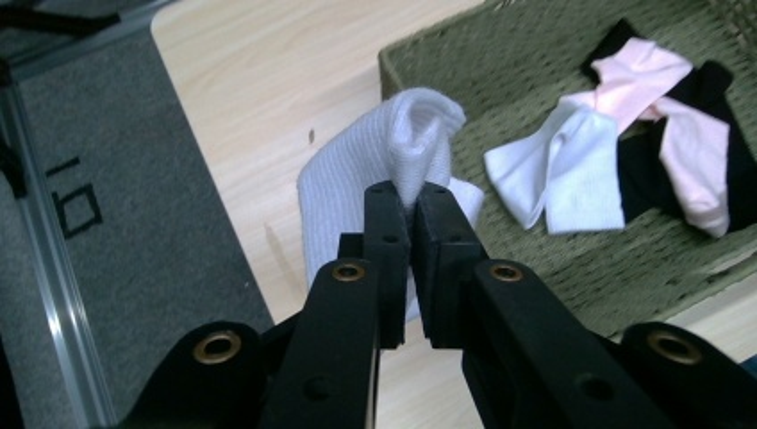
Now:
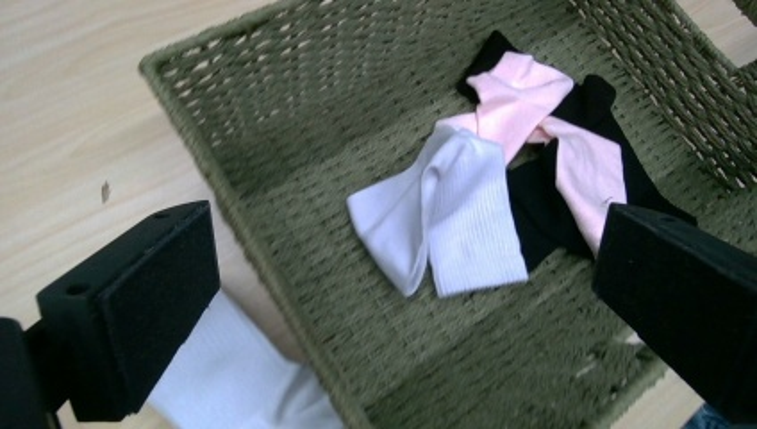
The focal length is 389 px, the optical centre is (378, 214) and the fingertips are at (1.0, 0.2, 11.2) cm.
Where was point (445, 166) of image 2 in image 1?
[569, 133]
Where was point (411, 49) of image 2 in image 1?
[547, 35]
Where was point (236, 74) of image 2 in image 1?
[426, 58]
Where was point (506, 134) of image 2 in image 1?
[620, 111]
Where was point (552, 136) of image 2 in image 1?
[663, 115]
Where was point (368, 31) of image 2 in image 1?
[520, 24]
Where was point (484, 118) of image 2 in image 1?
[602, 96]
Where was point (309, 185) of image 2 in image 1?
[455, 141]
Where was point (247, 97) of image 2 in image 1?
[426, 74]
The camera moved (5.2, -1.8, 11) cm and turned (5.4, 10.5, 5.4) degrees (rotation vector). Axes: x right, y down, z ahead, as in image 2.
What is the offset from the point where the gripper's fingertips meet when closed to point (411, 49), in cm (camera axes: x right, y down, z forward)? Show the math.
In image 1: (547, 35)
Lens distortion: small
With the camera's turn undone = (547, 35) rotated by (-5.4, -10.5, -5.4) degrees = (449, 76)
Shift in x = 449 - 411 = 38 px
Pixels from centre = 449 - 378 = 71 px
Depth = (focal length × move right - pixels from centre × move ahead) / shift = (389 × 5.2 - 71 × 11) / 38 = (2022.8 - 781) / 38 = 1241.8 / 38 = 32.7 cm
Right of the camera ≈ 2.8 cm
Down from the camera ≈ -14.0 cm
Offset = (right, down, depth) - fingertips = (2.8, -14.0, 32.7) - (1.0, 0.2, 11.2) = (1.8, -14.2, 21.5) cm
Between the fingers? no
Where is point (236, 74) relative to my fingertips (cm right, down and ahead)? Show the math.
In image 1: (426, 58)
Lens distortion: small
With the camera's turn undone = (426, 58) rotated by (-5.4, -10.5, -5.4) degrees = (341, 99)
Shift in x = 341 - 236 = 105 px
Pixels from centre = 341 - 378 = -37 px
Depth = (focal length × move right - pixels from centre × move ahead) / shift = (389 × 5.2 - (-37) × 11) / 105 = (2022.8 - (-407)) / 105 = 2429.8 / 105 = 23.1 cm
Right of the camera = (x - centre x) × depth / focal length = (236 - 378) × 23.1 / 389 = -8.4 cm
Down from the camera = (y - centre y) × depth / focal length = (74 - 214) × 23.1 / 389 = -8.3 cm
Offset = (right, down, depth) - fingertips = (-8.4, -8.3, 23.1) - (1.0, 0.2, 11.2) = (-9.4, -8.5, 11.9) cm
Between the fingers? no
